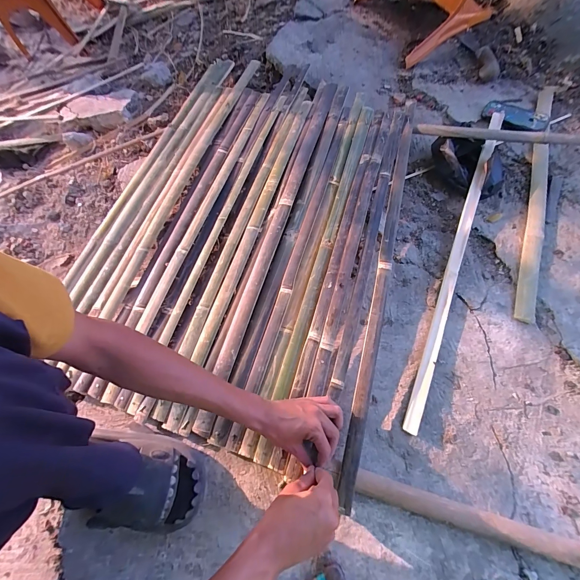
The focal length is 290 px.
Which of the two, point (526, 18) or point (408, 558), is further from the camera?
point (526, 18)

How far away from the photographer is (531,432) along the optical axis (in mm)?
533

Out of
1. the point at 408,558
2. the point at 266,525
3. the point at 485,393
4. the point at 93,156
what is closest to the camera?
the point at 266,525

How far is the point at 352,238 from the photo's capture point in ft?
2.052

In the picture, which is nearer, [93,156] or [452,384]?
[452,384]

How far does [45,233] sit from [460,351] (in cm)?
113.2

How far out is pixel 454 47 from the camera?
1.003 m

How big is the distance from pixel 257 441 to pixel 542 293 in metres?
0.674

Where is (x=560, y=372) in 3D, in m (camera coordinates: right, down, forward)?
(0.539, 0.163, 0.571)

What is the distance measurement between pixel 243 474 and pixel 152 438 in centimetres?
17.7

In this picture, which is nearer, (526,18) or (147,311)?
(147,311)

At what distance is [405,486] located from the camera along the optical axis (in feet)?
1.601

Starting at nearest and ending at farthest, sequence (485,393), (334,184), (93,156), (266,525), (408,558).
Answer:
(266,525), (408,558), (485,393), (334,184), (93,156)

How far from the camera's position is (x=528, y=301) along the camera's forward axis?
2.041ft

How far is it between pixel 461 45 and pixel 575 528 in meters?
1.373

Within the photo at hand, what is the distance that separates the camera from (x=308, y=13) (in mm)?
1004

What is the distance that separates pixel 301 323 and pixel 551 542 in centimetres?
52.2

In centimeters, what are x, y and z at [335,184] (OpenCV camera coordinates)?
(11.2, -26.3, 70.9)

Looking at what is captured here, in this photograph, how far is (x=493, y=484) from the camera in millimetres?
503

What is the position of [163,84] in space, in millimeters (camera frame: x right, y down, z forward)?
(-482, -784, 1089)

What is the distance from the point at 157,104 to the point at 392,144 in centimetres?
86.1

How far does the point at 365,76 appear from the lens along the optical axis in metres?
0.942

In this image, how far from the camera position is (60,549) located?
1.651 feet
